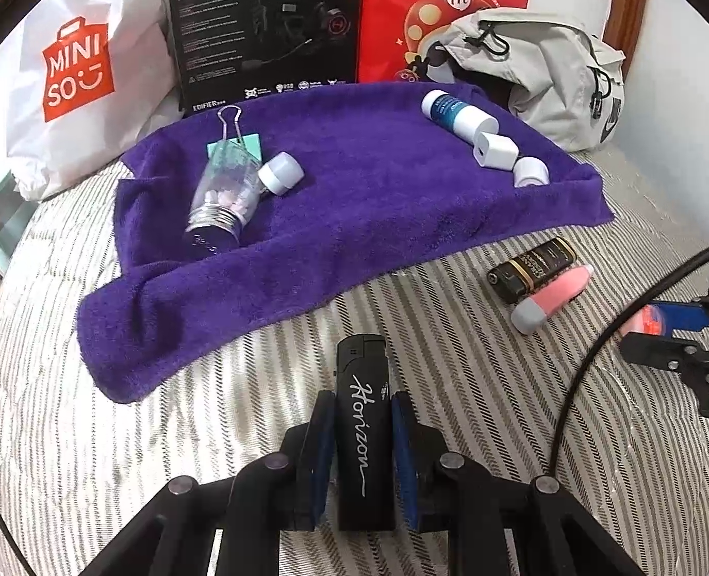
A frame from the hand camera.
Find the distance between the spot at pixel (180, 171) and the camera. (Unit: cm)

20.9

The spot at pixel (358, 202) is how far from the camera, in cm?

19.7

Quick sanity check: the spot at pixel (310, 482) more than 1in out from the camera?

yes

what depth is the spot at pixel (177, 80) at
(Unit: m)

0.269

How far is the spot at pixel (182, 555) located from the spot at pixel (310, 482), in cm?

3.8

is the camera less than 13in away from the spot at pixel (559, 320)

yes

